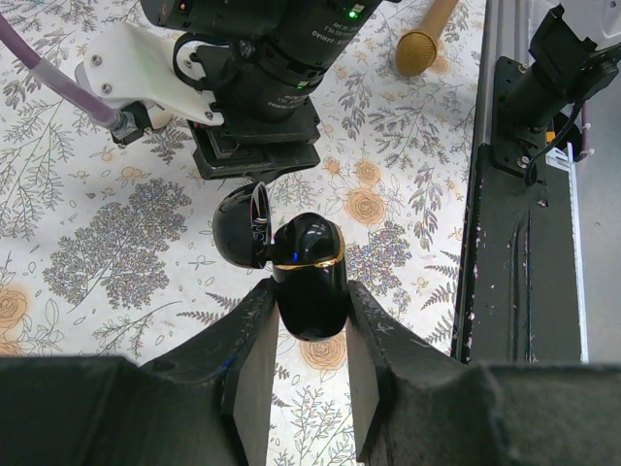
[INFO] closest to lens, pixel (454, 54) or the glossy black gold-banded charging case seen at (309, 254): glossy black gold-banded charging case seen at (309, 254)
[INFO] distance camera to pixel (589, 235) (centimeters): 47
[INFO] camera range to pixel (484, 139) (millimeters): 504
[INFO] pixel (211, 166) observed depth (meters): 0.27
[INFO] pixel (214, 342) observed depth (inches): 3
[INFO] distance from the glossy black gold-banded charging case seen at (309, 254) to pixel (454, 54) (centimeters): 55
